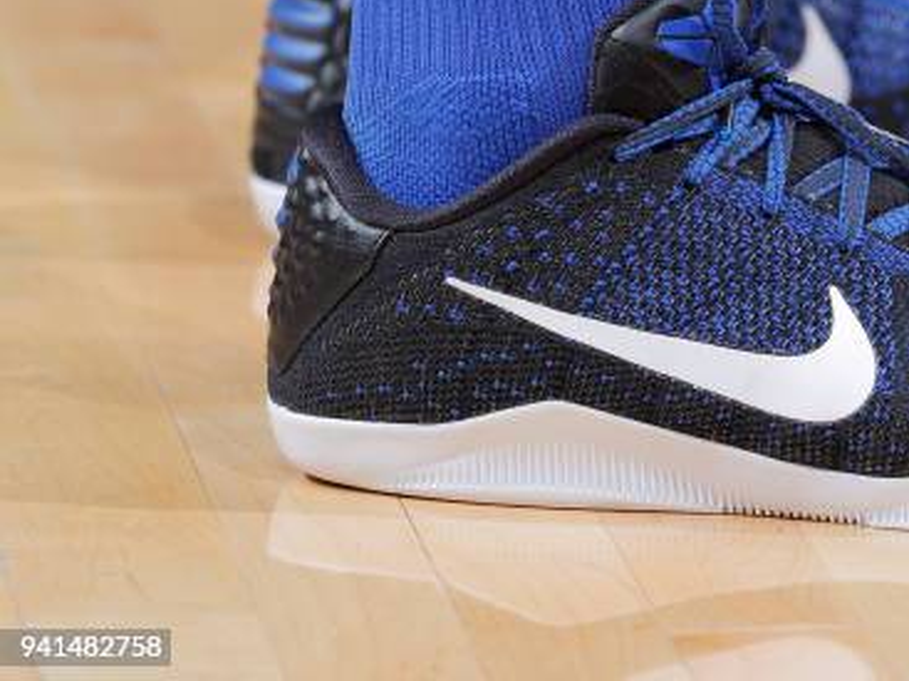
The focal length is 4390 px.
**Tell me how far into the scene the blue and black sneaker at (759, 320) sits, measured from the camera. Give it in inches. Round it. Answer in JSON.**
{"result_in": 51}

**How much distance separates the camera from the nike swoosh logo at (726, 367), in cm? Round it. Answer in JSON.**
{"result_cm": 129}

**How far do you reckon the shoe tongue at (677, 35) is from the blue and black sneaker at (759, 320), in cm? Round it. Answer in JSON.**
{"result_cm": 9}

